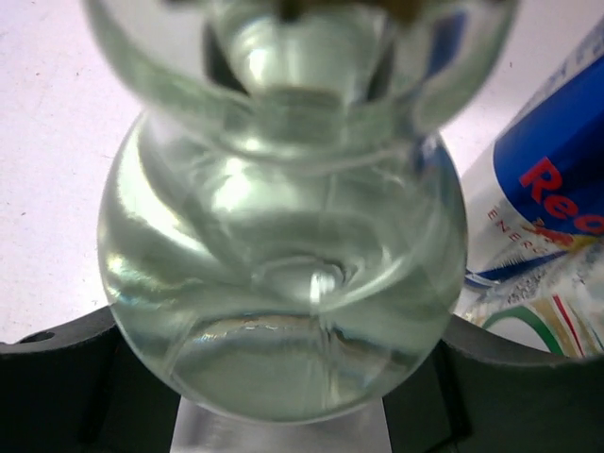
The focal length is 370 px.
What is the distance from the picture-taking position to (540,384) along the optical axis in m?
0.031

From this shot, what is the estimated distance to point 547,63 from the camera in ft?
0.791

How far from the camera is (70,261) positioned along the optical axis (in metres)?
0.170

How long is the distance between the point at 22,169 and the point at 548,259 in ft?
0.789

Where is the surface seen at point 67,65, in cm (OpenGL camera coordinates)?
(-13.6, 9.5, -21.3)

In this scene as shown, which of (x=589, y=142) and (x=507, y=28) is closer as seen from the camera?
(x=589, y=142)

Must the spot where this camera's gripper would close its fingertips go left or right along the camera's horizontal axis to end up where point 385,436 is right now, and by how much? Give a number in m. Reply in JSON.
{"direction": "right", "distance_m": 0.019}

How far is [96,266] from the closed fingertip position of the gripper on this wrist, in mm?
91

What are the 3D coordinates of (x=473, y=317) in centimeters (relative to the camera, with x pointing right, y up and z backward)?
(6.9, -3.5, -14.7)

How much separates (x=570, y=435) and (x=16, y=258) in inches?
8.16

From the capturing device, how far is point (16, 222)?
175 millimetres

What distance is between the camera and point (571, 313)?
0.093 m

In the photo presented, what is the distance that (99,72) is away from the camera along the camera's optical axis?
21.3 cm

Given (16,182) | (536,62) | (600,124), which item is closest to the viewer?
(600,124)

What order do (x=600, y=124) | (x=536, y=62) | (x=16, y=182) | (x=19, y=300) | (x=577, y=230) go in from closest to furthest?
(x=600, y=124)
(x=577, y=230)
(x=19, y=300)
(x=16, y=182)
(x=536, y=62)

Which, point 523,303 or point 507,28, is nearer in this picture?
point 523,303

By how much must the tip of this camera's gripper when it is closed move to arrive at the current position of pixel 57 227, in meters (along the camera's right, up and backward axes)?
(-0.111, 0.018, -0.026)

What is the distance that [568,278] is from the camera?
9.8 cm

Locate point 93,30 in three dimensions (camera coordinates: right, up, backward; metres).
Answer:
(-0.128, 0.123, -0.227)

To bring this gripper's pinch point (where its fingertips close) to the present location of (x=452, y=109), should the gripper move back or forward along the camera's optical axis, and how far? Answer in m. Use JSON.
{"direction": "forward", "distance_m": 0.069}

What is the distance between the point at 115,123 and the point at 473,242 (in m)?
0.190

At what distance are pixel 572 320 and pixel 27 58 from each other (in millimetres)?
286

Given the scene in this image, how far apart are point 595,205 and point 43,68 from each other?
0.269m

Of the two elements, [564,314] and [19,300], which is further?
[19,300]

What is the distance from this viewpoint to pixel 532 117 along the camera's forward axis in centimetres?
10.8

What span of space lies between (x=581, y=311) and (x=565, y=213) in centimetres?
3.2

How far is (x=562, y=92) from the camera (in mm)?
97
